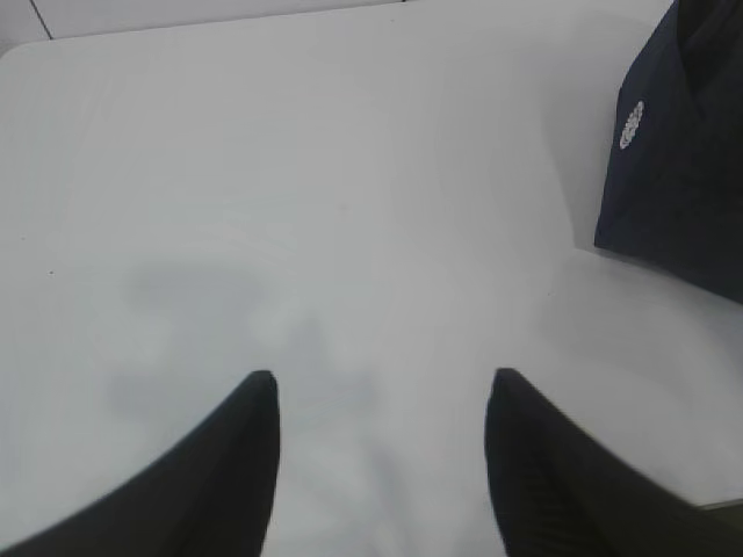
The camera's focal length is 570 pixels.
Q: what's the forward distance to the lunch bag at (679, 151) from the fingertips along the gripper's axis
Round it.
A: around 23 centimetres
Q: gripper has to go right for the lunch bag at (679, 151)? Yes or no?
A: yes
